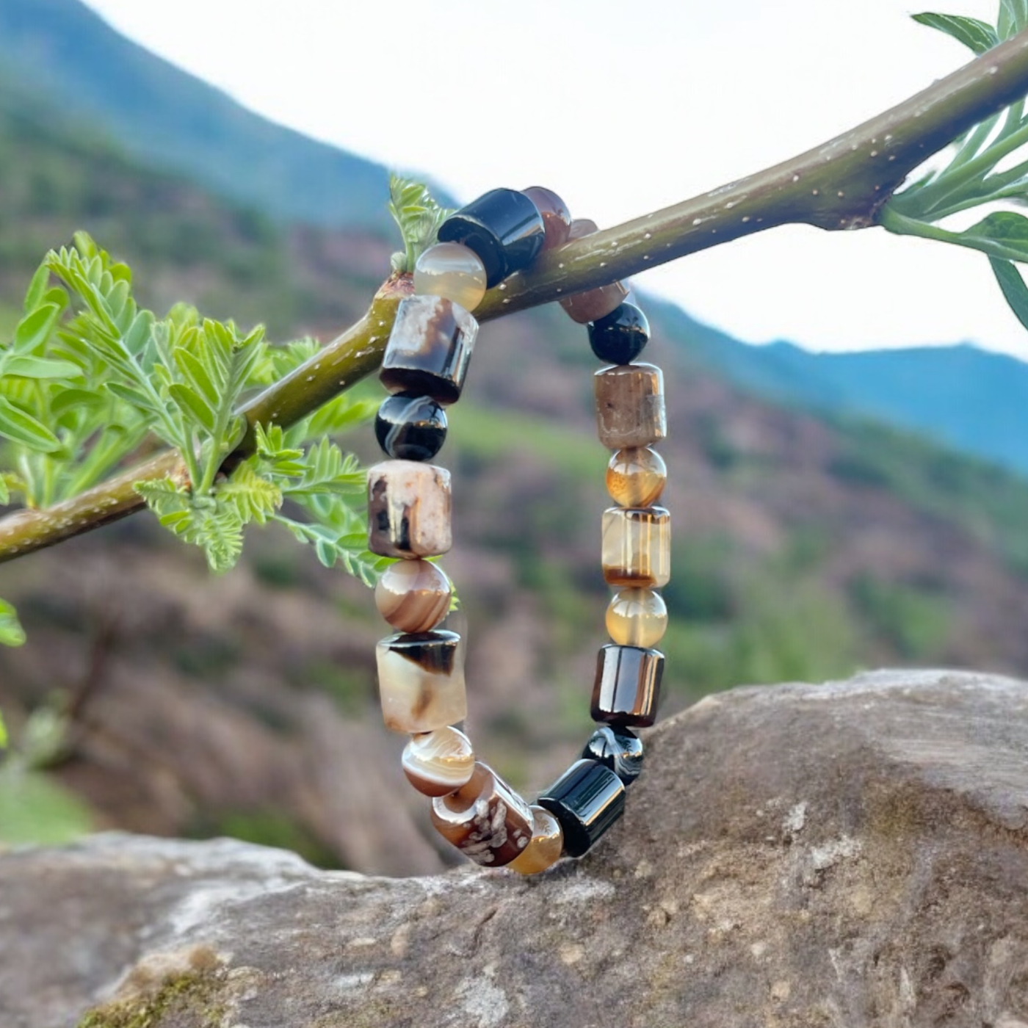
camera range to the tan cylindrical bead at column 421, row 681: 18.8 cm
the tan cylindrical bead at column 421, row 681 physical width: 1.1 cm
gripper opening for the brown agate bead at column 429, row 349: 1.0 cm
